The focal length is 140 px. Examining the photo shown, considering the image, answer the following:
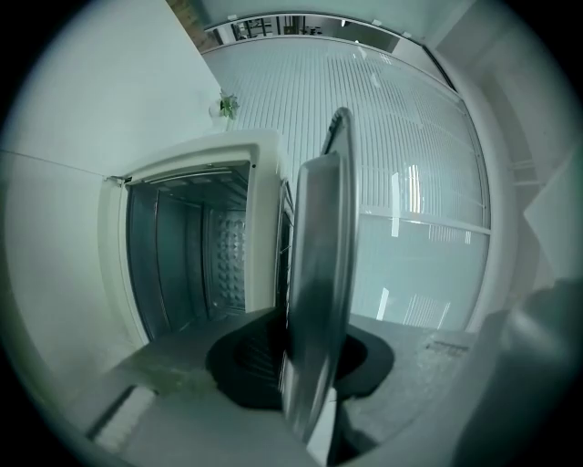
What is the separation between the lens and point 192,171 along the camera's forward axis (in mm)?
120

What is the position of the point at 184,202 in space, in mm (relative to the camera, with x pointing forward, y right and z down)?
(265, -255, -77)

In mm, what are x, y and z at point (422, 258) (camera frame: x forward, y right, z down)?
(434, 517, 96)

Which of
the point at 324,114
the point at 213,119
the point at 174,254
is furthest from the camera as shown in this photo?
the point at 324,114

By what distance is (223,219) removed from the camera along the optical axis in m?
0.35

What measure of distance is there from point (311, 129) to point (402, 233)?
1.639 ft

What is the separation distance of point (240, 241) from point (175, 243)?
0.519 ft

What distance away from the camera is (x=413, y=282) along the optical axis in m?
0.44

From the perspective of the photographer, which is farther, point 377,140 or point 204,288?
point 377,140

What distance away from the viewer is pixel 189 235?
29.9 cm

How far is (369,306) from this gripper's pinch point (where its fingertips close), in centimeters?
48.5

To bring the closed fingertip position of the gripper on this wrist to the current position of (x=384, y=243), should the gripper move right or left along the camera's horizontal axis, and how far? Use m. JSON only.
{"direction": "right", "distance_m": 0.311}

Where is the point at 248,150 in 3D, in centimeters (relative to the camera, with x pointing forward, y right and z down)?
(10.2, -3.9, -7.1)

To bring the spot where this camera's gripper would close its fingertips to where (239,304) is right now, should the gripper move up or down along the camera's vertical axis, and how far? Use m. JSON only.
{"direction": "down", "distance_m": 0.150}

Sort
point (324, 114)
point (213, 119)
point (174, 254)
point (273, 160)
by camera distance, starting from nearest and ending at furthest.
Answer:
1. point (273, 160)
2. point (174, 254)
3. point (213, 119)
4. point (324, 114)

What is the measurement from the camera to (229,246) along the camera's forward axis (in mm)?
352

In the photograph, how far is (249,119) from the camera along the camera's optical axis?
1.351 feet

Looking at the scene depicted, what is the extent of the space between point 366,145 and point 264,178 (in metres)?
0.52

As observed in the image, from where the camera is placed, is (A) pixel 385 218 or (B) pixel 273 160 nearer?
(B) pixel 273 160

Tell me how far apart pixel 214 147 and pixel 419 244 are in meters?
0.66

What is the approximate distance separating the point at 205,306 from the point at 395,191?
750 millimetres

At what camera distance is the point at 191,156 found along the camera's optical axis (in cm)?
10.3

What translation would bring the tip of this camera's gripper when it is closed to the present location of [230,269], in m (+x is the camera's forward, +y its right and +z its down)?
(0.247, -0.187, 0.043)

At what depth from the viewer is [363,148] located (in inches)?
16.46

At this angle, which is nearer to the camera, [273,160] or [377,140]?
[273,160]

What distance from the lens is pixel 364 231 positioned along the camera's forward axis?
17.06 inches

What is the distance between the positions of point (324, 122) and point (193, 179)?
0.49 metres
